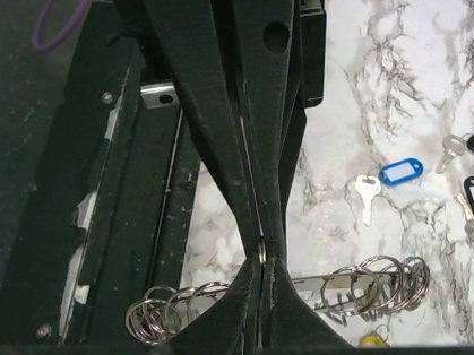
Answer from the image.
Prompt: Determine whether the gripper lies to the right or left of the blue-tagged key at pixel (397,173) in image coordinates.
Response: left

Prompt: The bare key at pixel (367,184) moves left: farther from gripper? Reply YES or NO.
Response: NO

